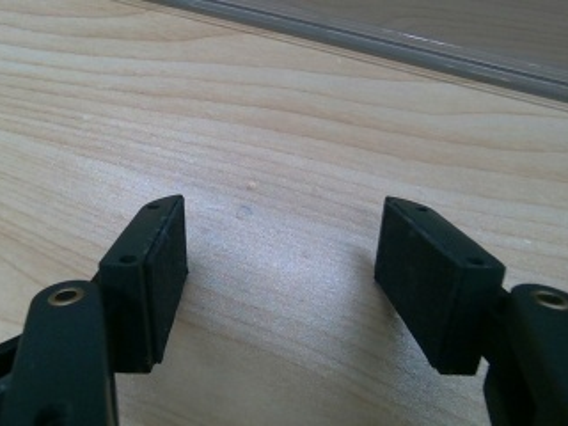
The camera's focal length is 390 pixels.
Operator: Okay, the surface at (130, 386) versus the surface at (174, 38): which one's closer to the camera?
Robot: Between the surface at (130, 386) and the surface at (174, 38), the one more in the foreground is the surface at (130, 386).
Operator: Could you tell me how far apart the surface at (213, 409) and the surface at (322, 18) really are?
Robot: The surface at (322, 18) lies at a distance from the surface at (213, 409) of about 15.1 cm.
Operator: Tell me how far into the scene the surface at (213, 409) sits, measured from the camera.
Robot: From the viewpoint of this photo, the surface at (213, 409) is 9.2 cm away.
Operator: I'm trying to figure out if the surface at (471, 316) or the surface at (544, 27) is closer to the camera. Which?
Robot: From the camera's viewpoint, the closer of the surface at (471, 316) and the surface at (544, 27) is the surface at (471, 316).
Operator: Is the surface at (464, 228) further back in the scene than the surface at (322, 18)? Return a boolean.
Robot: false
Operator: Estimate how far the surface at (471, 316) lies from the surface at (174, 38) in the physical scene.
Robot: A string stretched from the surface at (174, 38) to the surface at (471, 316) would measure 14.6 cm.
